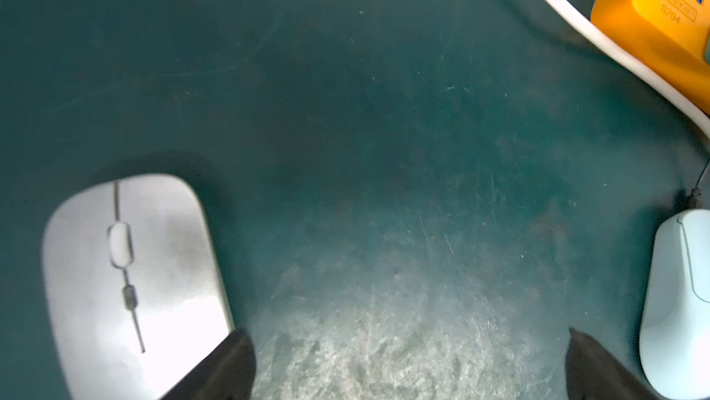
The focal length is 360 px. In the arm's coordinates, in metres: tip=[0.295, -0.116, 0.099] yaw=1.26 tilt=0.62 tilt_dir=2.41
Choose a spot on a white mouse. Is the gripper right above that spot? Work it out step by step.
White mouse: pixel (125, 244)
Going straight down, the gripper lands at: (357, 275)
Error right in the picture ≈ -0.093 m
Error up in the picture ≈ 0.021 m
Picture right, in the arm's axes = (cos(yaw), sin(yaw)) = (cos(1.26), sin(1.26)) = (0.306, 0.952)
Picture up, in the arm's axes = (-sin(yaw), cos(yaw)) = (-0.952, 0.306)
Move = error right × picture right + error up × picture up = -0.093 × (0.306, 0.952) + 0.021 × (-0.952, 0.306) = (-0.048, -0.082) m
New position = tip + move = (0.295, -0.116) + (-0.048, -0.082) = (0.247, -0.198) m
Distance to move = √((-0.048)² + (-0.082)²) = 0.095 m
Lined up (within 0.02 m)? 0.095 ≥ 0.02, so no
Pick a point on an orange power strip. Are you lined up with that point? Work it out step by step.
Orange power strip: pixel (660, 1)
Going straight down, the gripper lands at: (357, 275)
Error right in the picture ≈ 0.166 m
Error up in the picture ≈ 0.140 m
Picture right, in the arm's axes = (cos(yaw), sin(yaw)) = (cos(1.26), sin(1.26)) = (0.306, 0.952)
Picture up, in the arm's axes = (-sin(yaw), cos(yaw)) = (-0.952, 0.306)
Move = error right × picture right + error up × picture up = 0.166 × (0.306, 0.952) + 0.140 × (-0.952, 0.306) = (-0.082, 0.201) m
New position = tip + move = (0.295, -0.116) + (-0.082, 0.201) = (0.213, 0.085) m
Distance to move = √((-0.082)² + 0.201²) = 0.217 m
Lined up (within 0.02 m)? 0.217 ≥ 0.02, so no
